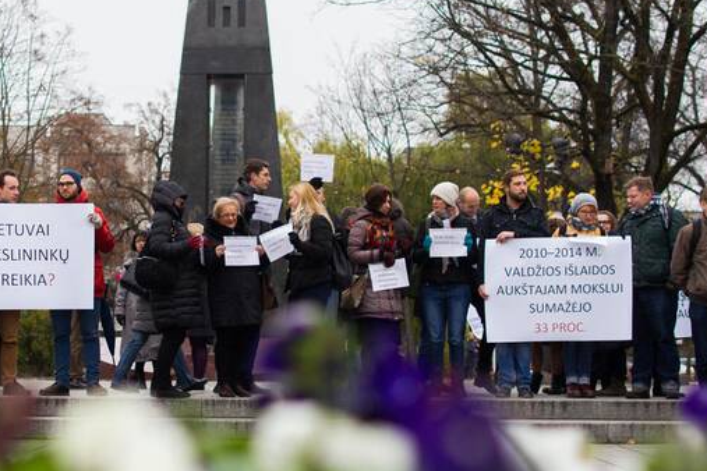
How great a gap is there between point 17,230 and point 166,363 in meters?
2.03

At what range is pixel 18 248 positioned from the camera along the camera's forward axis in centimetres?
1337

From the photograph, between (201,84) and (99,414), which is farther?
(201,84)

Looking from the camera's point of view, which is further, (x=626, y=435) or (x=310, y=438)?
(x=626, y=435)

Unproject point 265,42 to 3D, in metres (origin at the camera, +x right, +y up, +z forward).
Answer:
(-1.42, 3.12, 22.84)

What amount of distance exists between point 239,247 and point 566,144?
1360cm

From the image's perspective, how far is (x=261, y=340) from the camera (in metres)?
14.9

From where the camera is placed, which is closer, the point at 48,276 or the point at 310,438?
the point at 310,438

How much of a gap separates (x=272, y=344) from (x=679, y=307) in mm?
17172

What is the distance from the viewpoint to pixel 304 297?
45.3 feet

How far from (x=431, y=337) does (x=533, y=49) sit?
14.3 metres

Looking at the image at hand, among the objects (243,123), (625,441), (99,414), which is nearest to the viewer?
(99,414)

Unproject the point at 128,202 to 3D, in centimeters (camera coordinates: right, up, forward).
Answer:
(-835, 123, 5217)

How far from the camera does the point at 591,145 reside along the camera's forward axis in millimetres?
27005

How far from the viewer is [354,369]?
2429mm

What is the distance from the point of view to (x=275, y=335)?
1.82m

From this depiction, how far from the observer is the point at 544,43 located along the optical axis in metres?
26.0

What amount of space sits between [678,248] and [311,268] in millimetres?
3353

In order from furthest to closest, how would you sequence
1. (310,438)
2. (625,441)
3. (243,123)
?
(243,123) > (625,441) > (310,438)

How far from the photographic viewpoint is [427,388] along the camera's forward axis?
1984 mm

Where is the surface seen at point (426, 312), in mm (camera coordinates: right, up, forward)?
(717, -773, 14221)

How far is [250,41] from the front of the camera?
2277 cm

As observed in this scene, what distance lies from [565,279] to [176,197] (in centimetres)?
416
